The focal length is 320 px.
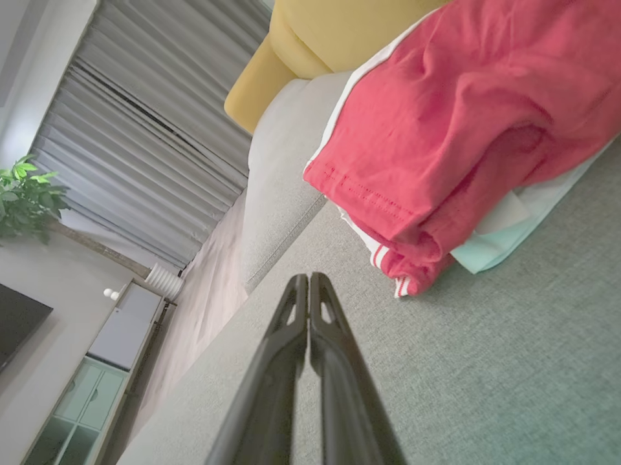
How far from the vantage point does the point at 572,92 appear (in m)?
0.14

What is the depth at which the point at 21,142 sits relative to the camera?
3.23 metres

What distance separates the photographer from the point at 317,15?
917 mm

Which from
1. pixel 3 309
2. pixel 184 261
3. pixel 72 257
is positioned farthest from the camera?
pixel 184 261

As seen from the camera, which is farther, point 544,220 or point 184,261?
point 184,261

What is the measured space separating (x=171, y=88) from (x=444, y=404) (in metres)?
3.79

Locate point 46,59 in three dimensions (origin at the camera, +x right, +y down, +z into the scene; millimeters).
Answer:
(-2486, -1638, 2995)

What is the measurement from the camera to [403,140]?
0.18m

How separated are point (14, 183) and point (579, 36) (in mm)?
3745

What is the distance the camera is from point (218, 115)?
3.43 metres

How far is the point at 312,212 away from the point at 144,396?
7.510 feet

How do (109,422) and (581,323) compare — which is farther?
(109,422)

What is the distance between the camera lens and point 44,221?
2.89m

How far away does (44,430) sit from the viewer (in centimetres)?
164.5

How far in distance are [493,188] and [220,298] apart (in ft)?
6.44

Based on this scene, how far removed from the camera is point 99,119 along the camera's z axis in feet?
10.81

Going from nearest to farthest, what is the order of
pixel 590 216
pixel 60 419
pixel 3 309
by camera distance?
pixel 590 216
pixel 60 419
pixel 3 309

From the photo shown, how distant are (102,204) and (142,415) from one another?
2628 millimetres

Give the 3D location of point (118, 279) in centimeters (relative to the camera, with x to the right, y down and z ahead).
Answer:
(-198.0, 49.0, 321.4)

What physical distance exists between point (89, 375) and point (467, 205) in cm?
256.3

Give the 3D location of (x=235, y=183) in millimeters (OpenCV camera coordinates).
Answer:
(-870, -566, 3723)

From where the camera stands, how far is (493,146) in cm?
15.7

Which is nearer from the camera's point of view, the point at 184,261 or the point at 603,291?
the point at 603,291
